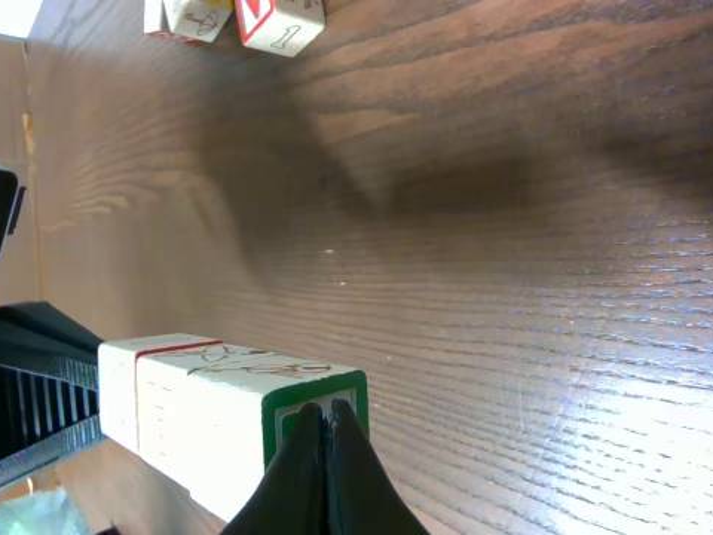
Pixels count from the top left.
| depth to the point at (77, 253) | 602 mm |
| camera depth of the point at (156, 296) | 404 mm |
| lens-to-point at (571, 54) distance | 149 mm |
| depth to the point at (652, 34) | 134 mm |
